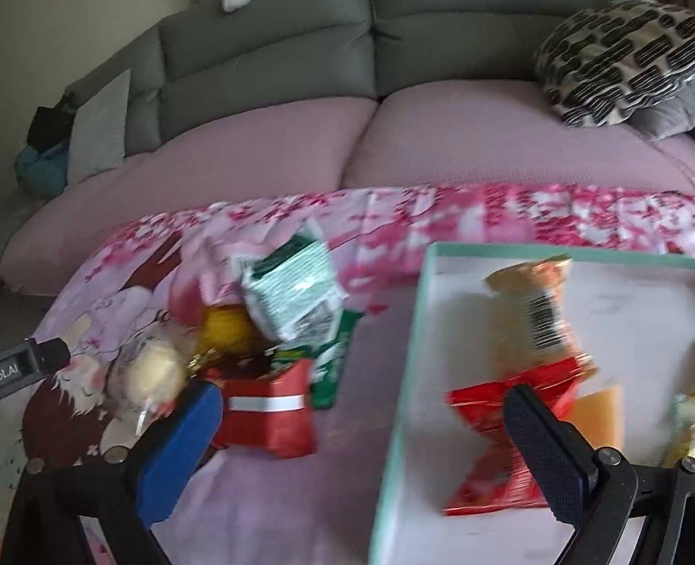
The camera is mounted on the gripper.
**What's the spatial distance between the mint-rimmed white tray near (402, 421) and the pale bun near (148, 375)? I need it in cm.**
around 18.1 cm

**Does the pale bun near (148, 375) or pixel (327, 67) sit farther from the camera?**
pixel (327, 67)

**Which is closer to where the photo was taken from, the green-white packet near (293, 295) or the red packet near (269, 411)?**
the red packet

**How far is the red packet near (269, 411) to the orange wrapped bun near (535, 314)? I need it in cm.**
around 16.2 cm

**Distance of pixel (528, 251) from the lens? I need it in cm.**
around 23.6 cm

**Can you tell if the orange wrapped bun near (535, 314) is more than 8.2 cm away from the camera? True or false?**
true

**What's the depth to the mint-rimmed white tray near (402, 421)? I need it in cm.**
around 16.5 cm

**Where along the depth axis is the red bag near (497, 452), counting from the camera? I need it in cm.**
around 13.5 cm

